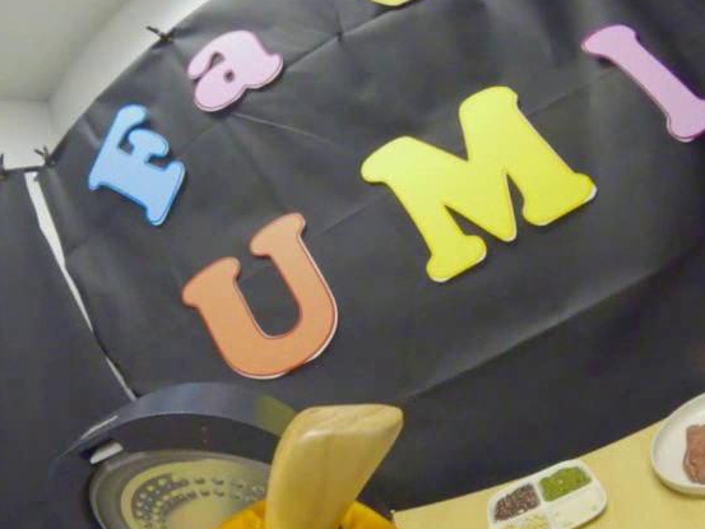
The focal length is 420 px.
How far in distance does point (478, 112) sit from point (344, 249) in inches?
15.42

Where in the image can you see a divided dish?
(546, 502)

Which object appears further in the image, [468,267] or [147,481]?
[468,267]

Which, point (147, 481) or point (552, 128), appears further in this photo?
point (552, 128)

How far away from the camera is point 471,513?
0.512 meters

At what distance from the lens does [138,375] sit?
2.598 feet

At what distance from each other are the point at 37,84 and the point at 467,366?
2463 millimetres

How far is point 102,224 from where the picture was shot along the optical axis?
2.858 ft

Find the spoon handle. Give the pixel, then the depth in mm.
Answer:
[321, 474], 84 mm

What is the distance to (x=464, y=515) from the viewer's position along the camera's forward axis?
20.26 inches

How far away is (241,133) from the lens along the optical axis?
0.802m

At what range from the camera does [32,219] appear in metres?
0.853

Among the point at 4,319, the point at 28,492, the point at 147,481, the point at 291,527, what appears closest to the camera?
the point at 291,527

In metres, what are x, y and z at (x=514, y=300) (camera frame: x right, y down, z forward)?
(0.278, 0.058, 0.660)

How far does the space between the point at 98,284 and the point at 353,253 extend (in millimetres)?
614

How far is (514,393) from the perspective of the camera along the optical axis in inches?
25.06

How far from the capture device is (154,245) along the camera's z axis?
2.747 ft

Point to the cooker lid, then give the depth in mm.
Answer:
(167, 492), 174 mm

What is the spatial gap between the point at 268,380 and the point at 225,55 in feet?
2.723

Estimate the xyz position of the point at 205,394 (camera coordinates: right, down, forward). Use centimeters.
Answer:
(-6.5, 6.5, 16.4)
